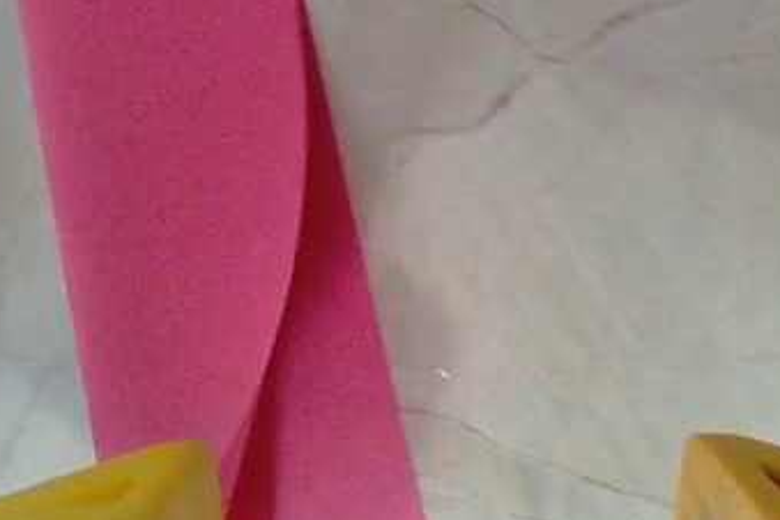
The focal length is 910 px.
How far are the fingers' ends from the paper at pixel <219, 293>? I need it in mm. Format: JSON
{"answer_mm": 108}
